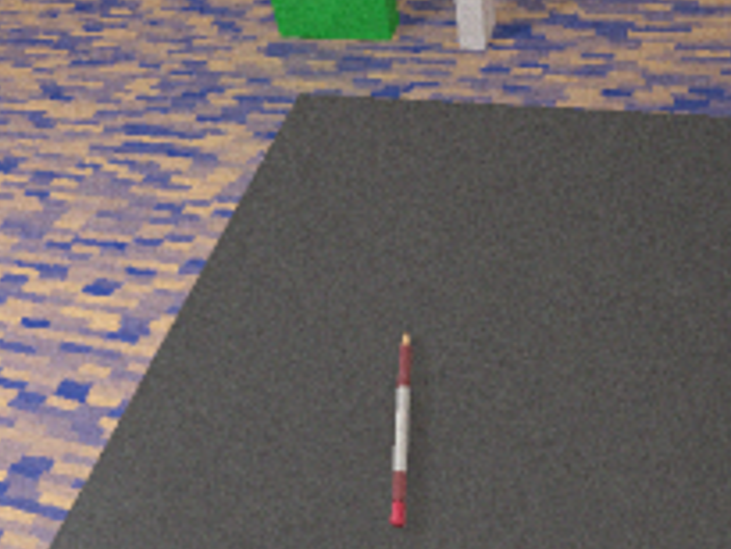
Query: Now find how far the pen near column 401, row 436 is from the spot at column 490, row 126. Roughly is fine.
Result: Somewhere around 28 centimetres.
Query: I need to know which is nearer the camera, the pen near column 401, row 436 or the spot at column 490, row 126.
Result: The closer one is the pen near column 401, row 436.
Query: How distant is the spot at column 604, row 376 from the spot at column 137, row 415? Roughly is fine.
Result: Best guess: 28 centimetres.
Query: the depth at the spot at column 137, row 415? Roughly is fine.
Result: Roughly 56 centimetres from the viewpoint.
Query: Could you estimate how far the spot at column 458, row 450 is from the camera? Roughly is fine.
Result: It's about 50 centimetres away.
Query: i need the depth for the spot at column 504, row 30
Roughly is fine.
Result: About 214 centimetres.
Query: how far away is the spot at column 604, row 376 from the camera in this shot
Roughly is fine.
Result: It's about 52 centimetres away.
